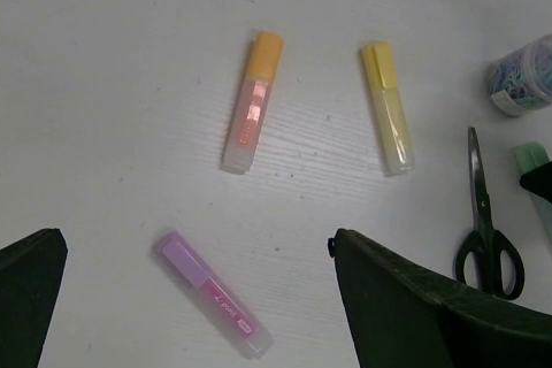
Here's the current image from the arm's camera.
1. If a detector's box slid from the yellow highlighter at [386, 107] onto the orange highlighter at [253, 102] by mistake, did it slide left or right?
left
2. Which way would a fan aimed from the orange highlighter at [253, 102] at the yellow highlighter at [386, 107] push the air, right or left as seen by the camera?
right
3. If your eyes travel up the frame, which of the purple highlighter at [213, 294] or the orange highlighter at [253, 102] is the final one they meet?
the orange highlighter
